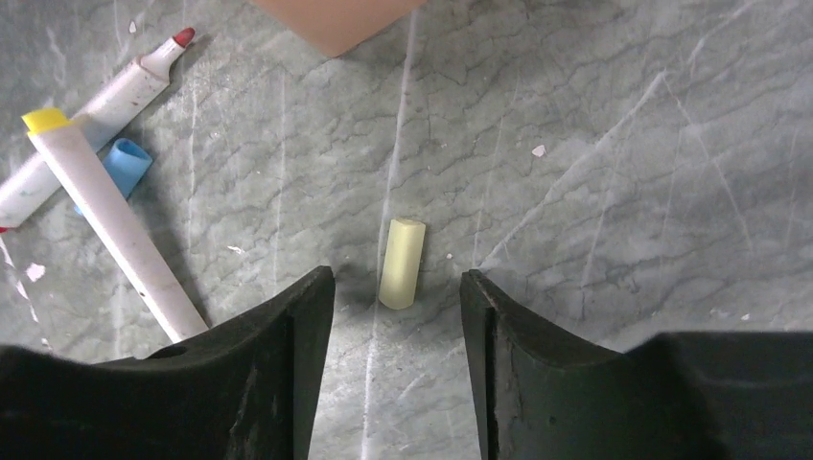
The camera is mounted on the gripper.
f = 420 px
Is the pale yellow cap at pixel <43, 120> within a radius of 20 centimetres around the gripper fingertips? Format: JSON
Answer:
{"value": true}
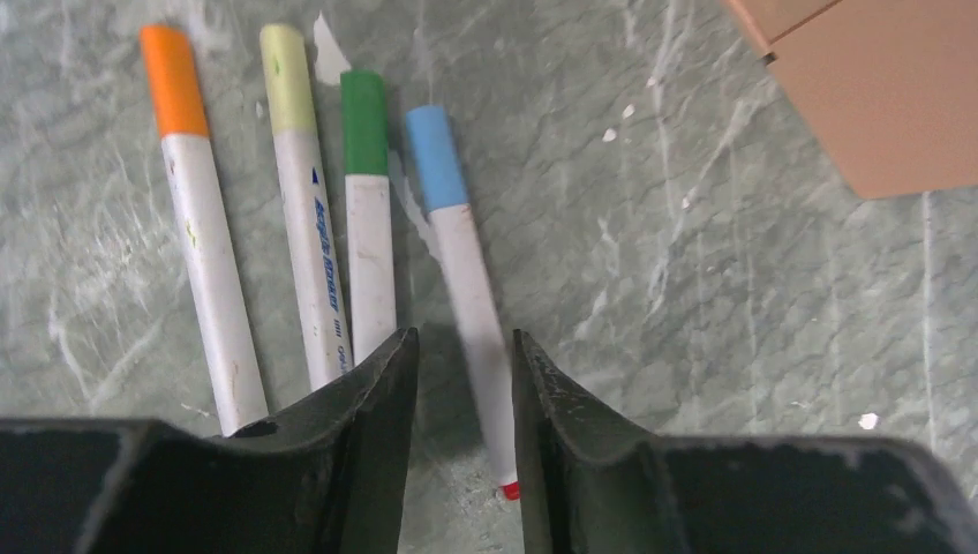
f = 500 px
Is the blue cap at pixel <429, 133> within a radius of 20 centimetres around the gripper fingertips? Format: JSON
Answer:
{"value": true}
